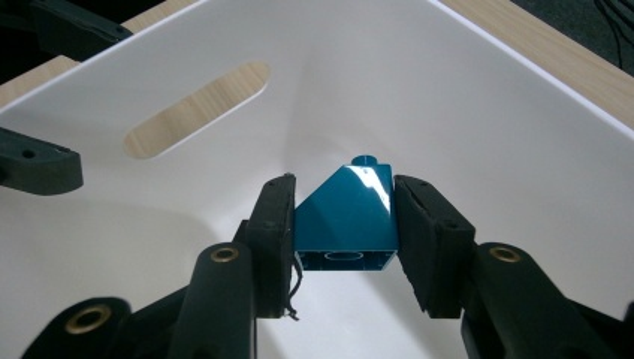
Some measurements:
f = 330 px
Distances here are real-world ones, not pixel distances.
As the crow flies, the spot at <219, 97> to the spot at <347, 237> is 9.5 inches.
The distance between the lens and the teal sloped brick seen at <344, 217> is 4.0 inches.
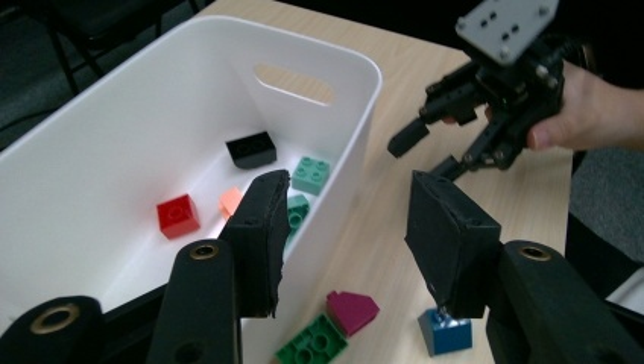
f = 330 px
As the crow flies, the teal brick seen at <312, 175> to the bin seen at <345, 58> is 4.8 inches.
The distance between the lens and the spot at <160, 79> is 10.8 inches.
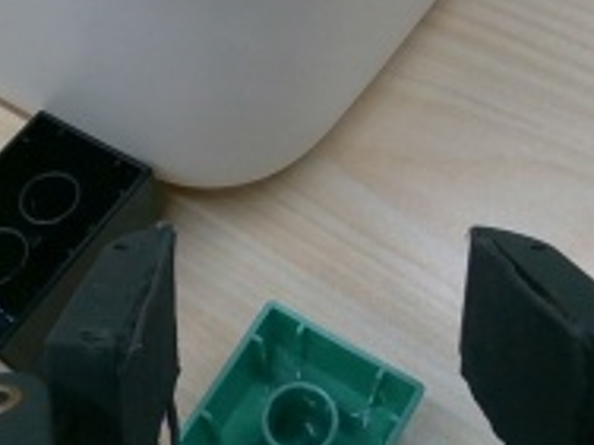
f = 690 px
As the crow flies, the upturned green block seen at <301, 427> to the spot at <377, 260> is 1.8 inches.
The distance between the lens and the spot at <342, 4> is 4.9 inches.
